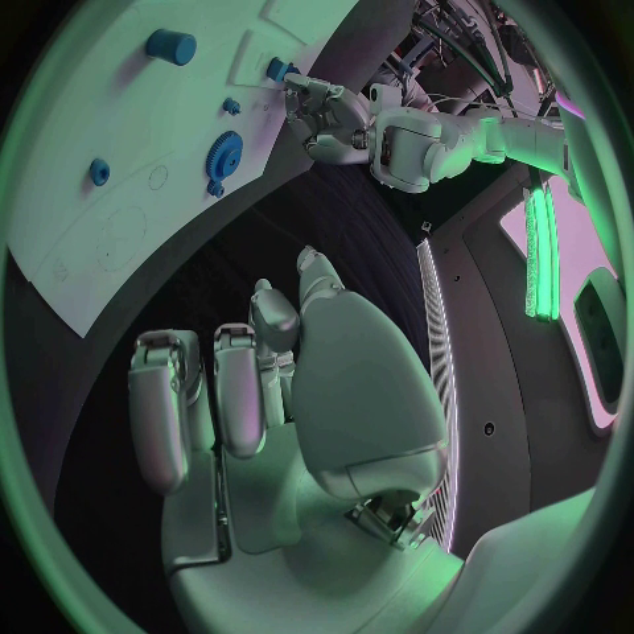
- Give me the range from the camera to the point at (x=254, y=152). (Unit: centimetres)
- I'd estimate 25.2 cm.
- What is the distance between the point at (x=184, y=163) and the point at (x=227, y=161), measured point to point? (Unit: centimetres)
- Roughly 6.0 cm.
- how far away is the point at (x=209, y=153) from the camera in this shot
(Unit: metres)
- I'd estimate 0.163 m.
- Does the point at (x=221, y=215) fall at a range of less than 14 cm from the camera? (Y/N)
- N
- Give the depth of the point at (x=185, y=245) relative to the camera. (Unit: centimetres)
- Estimated at 27.2 cm.
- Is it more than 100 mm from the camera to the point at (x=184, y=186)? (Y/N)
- Y
